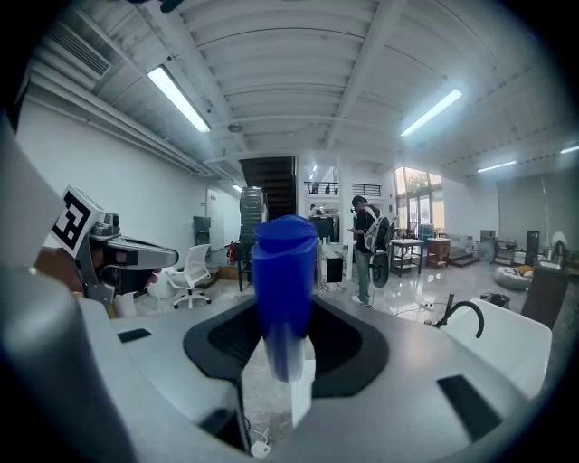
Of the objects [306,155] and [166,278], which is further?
[306,155]

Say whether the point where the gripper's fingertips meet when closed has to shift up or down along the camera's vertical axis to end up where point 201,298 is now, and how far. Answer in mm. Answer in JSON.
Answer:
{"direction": "down", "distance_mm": 1051}

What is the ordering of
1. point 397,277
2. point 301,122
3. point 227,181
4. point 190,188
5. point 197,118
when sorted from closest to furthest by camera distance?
1. point 197,118
2. point 301,122
3. point 397,277
4. point 190,188
5. point 227,181

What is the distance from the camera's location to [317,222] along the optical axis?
2.87m

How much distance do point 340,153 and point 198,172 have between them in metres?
3.55

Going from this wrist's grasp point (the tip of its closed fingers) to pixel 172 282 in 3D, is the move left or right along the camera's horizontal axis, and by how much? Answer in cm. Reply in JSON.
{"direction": "left", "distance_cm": 154.3}

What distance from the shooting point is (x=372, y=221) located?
1555 millimetres

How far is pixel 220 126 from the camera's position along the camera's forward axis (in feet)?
6.25

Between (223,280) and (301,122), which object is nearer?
(301,122)

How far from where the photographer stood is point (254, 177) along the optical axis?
11.251 feet

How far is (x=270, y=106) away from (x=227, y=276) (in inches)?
125.92

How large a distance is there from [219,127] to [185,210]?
211.2 cm

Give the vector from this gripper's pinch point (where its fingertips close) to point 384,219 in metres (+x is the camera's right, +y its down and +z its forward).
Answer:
(1.176, -0.178, 1.387)

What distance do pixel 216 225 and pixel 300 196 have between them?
317.9cm

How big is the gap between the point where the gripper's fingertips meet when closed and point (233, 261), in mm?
3315

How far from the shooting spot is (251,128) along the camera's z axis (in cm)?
210.6

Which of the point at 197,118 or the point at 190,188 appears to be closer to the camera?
the point at 197,118

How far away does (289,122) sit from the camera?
1995 millimetres

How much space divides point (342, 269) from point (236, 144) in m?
3.23

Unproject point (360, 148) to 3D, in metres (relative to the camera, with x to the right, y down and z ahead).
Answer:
(1.536, -1.768, 2.551)

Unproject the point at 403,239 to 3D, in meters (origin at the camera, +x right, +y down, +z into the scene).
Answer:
(2.737, 0.237, 2.739)

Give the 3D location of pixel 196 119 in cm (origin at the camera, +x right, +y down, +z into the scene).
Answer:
(-123.2, -144.7, 130.0)

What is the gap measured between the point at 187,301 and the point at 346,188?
340.8cm

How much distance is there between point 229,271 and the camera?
268.2 cm

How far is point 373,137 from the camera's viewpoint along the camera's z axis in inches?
85.95

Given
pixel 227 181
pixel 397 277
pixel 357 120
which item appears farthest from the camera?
pixel 227 181

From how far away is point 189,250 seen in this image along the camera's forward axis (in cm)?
143.3
